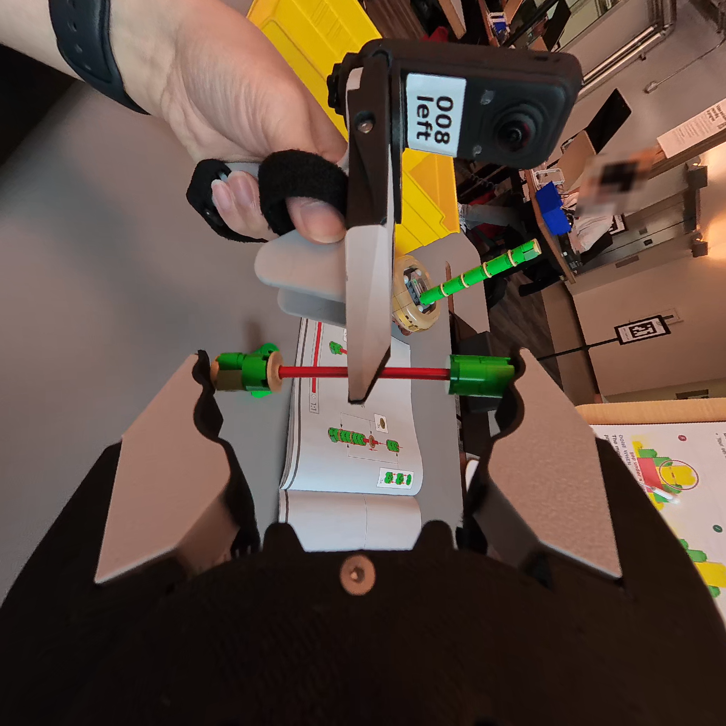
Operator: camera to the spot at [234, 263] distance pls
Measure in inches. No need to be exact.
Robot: approximately 10 in
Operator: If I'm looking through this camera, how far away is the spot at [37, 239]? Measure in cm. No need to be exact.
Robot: approximately 18 cm
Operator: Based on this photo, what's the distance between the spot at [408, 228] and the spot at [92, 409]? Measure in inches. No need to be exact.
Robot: approximately 15 in
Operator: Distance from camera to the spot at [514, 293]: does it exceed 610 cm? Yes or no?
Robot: no
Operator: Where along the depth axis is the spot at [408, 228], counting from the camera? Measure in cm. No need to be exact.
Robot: approximately 41 cm
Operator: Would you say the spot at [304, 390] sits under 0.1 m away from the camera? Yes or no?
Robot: no
